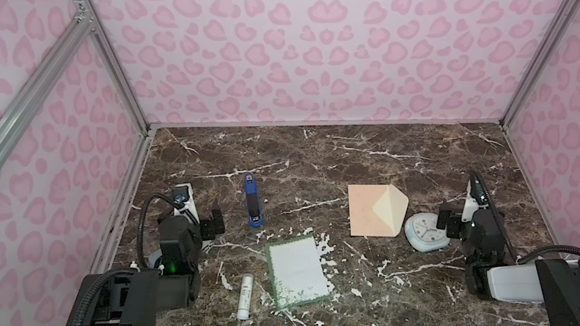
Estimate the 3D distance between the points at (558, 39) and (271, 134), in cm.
83.6
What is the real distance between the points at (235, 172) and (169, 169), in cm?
19.5
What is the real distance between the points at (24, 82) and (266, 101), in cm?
62.0
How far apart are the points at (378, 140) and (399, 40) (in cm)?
30.5
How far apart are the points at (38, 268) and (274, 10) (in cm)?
80.2
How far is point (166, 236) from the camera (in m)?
0.703
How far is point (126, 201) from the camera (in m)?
1.088
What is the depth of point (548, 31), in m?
1.013
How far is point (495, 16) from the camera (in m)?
0.989
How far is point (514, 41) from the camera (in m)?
1.047
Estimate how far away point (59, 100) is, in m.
0.878
